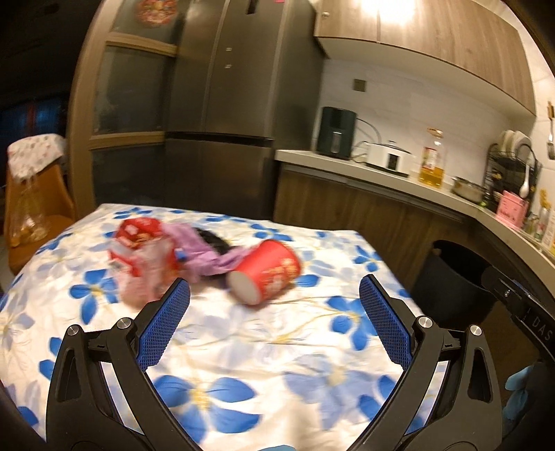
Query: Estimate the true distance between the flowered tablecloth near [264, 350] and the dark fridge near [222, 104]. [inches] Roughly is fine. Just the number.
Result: 39
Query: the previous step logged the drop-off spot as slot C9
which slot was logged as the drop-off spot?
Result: slot C9
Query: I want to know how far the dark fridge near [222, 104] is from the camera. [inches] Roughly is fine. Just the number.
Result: 34
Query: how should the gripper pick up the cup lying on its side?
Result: squeeze it gently around its sides so it doesn't get crushed or roll away.
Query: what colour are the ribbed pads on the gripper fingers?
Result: the ribbed pads are blue.
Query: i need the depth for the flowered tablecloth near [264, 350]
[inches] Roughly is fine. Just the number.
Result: 8
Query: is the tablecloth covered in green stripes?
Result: no, it has a blue flower print
